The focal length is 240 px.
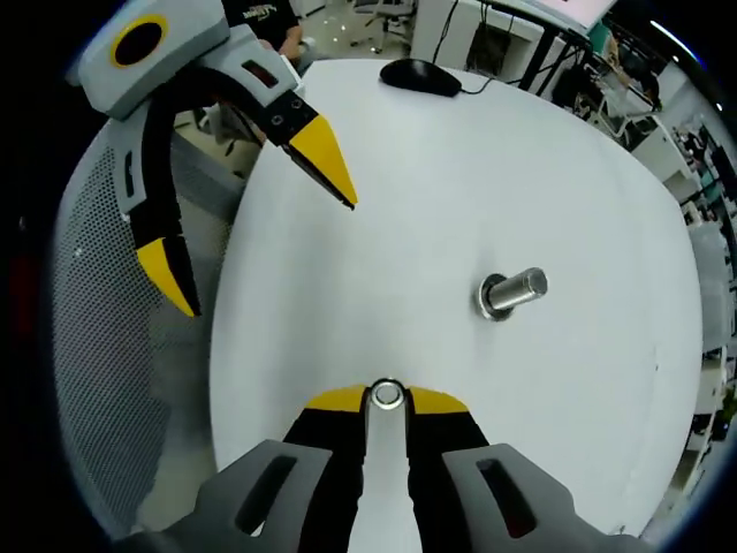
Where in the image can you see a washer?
[386, 395]

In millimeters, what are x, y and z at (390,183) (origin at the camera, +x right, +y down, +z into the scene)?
(12, -89, 209)

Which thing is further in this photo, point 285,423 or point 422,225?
point 422,225

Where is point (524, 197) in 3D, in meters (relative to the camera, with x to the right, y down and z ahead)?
(0.155, -0.089, 0.213)

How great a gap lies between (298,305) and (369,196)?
11.0 centimetres

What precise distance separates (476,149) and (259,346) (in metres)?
0.287

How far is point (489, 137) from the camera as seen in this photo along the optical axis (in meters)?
0.233

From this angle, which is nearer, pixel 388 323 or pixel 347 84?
pixel 388 323

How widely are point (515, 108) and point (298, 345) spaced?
419mm

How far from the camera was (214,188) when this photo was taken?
7.14 inches

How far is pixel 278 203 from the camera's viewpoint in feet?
0.665

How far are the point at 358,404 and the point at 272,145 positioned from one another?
264 millimetres

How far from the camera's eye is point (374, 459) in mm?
153

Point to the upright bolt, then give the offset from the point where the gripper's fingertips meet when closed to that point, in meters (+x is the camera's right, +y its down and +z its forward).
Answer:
(507,292), offset (0.080, -0.055, 0.017)

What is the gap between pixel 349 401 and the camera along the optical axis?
0.294 ft

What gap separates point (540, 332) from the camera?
18.0 cm

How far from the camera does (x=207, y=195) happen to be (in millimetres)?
180

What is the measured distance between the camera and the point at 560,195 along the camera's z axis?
218mm

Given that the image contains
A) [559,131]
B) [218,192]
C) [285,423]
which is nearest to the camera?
[285,423]
